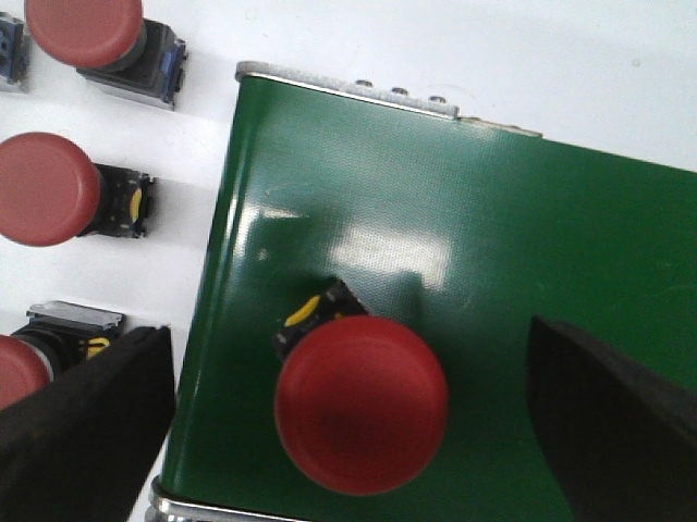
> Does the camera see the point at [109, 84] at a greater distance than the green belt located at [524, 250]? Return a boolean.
True
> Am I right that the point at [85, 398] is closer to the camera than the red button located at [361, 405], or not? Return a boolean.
True
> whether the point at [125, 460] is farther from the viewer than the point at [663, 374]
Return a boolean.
False
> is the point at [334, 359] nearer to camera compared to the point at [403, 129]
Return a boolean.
True
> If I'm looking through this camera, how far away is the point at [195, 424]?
Approximately 18.7 centimeters.
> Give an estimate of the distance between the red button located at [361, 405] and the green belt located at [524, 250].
Approximately 10.4 centimeters.
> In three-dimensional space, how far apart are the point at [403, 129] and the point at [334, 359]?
Approximately 10.1 centimeters.
